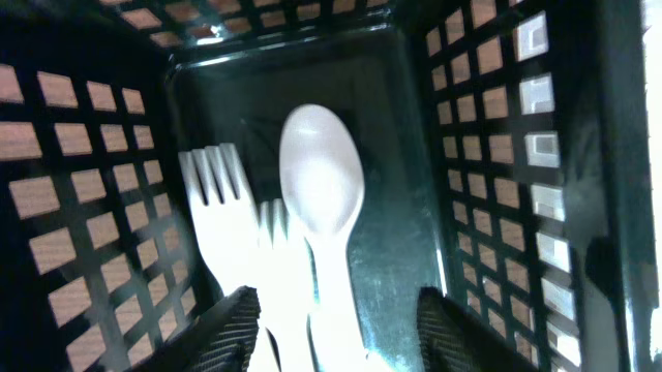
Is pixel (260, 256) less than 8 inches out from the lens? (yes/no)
Yes.

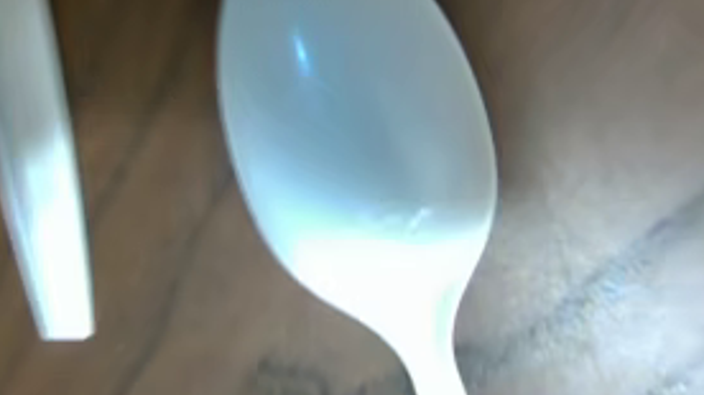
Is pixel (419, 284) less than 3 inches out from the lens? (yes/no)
No.

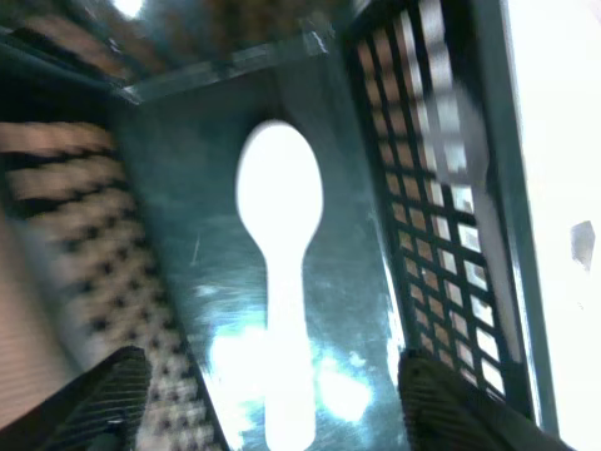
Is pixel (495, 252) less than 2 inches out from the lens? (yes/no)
No.

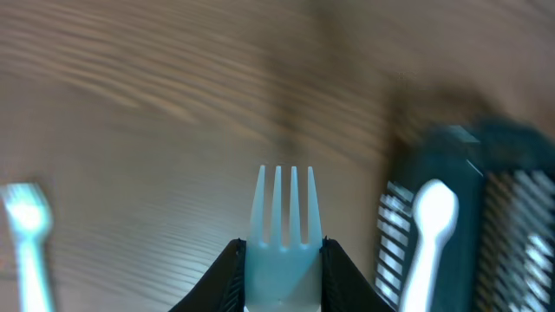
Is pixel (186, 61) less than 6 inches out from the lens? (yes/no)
No.

